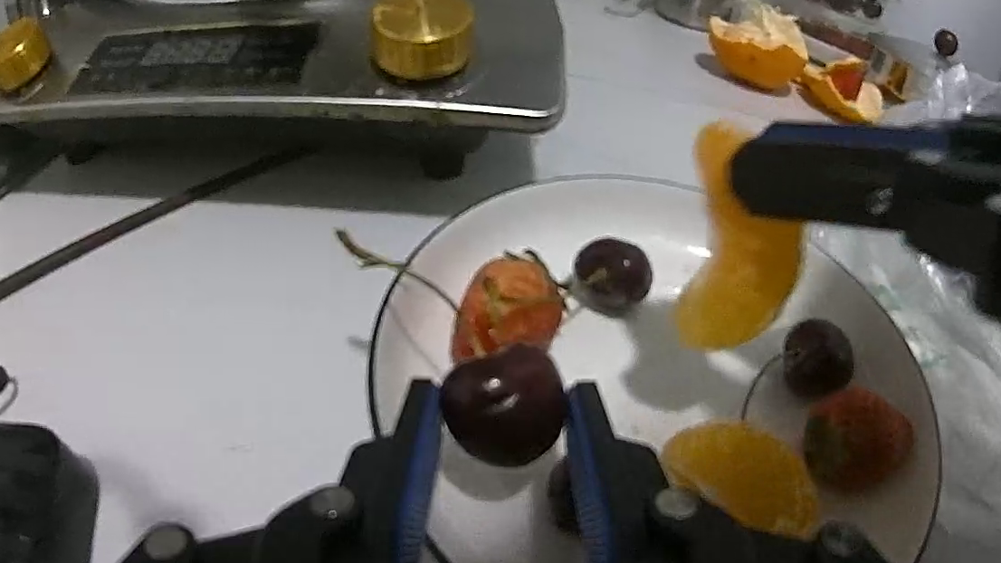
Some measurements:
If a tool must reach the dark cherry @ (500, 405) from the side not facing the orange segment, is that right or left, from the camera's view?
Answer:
left
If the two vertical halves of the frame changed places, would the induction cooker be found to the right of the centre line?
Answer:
yes
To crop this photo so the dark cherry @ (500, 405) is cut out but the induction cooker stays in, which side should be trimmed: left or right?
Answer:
right
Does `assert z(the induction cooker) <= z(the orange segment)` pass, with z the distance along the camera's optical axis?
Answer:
no
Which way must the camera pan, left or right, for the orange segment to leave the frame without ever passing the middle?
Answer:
left
